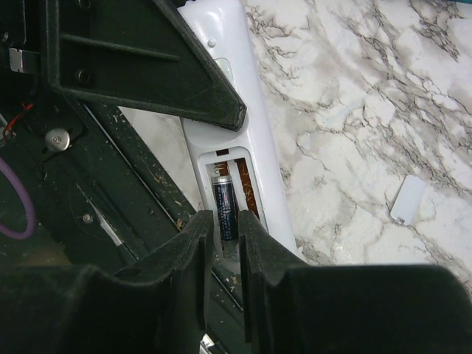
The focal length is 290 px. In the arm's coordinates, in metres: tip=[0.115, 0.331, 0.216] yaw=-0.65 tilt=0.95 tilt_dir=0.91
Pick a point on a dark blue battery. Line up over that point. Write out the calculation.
Dark blue battery: at (222, 182)
Going straight down, the gripper lands at: (226, 216)
Gap right in the picture ≈ -0.002 m
Gap up in the picture ≈ 0.017 m
Picture right, in the arm's axes = (cos(yaw), sin(yaw)) = (cos(-0.65), sin(-0.65)) = (0.796, -0.605)
Picture up, in the arm's axes = (-sin(yaw), cos(yaw)) = (0.605, 0.796)
Move = gap right × picture right + gap up × picture up = -0.002 × (0.796, -0.605) + 0.017 × (0.605, 0.796) = (0.009, 0.015) m
New position = tip + move = (0.115, 0.331) + (0.009, 0.015) = (0.124, 0.346) m
Length of the move = √(0.009² + 0.015²) = 0.017 m
Already lined up (within 0.02 m)? 0.017 < 0.02, so yes
